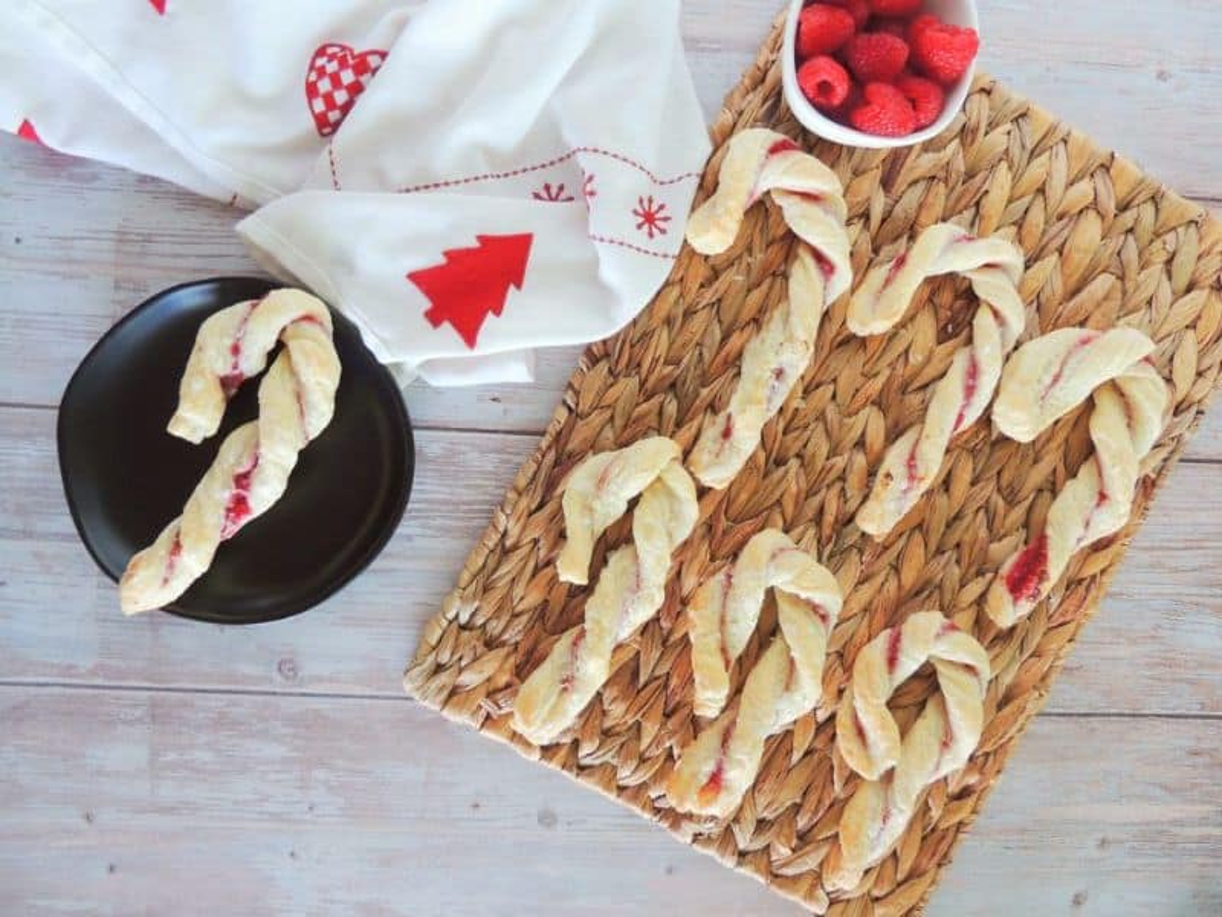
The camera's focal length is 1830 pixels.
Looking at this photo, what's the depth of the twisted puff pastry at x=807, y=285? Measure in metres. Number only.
0.876

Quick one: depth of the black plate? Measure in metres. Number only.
0.864

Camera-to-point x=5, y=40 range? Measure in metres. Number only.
0.869

